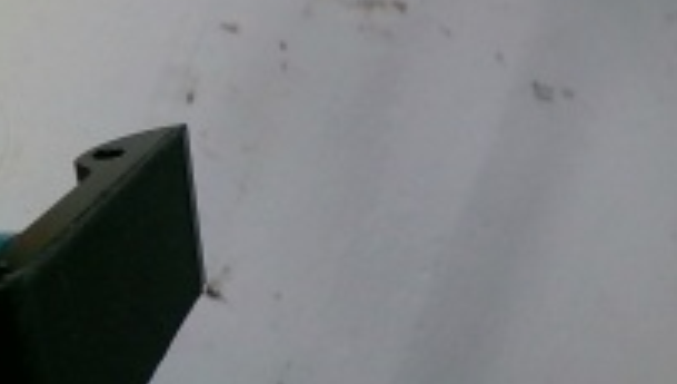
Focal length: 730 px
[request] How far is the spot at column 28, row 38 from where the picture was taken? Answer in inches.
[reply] 12.2 inches.
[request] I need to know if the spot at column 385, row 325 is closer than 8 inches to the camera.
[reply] No.
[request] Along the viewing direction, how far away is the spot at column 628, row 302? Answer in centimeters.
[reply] 24.8 centimeters.
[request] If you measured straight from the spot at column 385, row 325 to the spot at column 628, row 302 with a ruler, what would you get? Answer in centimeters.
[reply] 8.7 centimeters.
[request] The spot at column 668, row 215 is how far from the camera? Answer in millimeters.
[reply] 249 millimeters.
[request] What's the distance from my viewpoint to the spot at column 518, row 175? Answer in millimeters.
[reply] 261 millimeters.
